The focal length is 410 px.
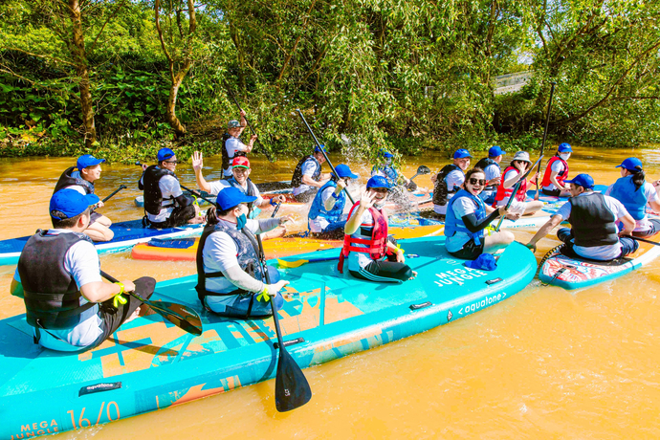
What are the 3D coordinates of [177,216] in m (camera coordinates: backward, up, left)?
(-5.81, 0.05, 2.14)

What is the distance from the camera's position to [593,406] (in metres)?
2.94

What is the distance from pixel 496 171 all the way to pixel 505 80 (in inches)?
461

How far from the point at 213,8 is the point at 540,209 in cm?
925

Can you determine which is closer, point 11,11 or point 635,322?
point 635,322

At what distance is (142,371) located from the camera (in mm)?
2658

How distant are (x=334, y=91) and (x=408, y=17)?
2.08 m

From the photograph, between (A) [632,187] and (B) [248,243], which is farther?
(A) [632,187]

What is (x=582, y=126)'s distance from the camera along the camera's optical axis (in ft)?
52.0

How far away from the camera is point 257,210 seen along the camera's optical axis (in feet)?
20.3

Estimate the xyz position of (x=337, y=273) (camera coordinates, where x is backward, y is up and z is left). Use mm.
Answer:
(-4090, -523, -71)

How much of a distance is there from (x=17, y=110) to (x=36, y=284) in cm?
1429

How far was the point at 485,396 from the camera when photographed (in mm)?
3029

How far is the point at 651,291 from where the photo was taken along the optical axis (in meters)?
4.54

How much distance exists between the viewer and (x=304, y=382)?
2.82m

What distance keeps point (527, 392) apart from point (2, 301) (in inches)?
195

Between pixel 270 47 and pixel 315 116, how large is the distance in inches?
81.0

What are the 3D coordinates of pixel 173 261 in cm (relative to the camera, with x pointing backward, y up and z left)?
(-508, -51, 192)

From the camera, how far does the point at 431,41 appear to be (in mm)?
11336

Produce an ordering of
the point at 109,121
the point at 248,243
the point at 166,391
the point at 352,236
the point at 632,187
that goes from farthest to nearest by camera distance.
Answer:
the point at 109,121 > the point at 632,187 > the point at 352,236 > the point at 248,243 > the point at 166,391

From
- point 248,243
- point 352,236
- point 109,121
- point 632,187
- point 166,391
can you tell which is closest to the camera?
point 166,391

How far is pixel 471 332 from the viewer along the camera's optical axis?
3.76m

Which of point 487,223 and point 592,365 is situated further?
point 487,223
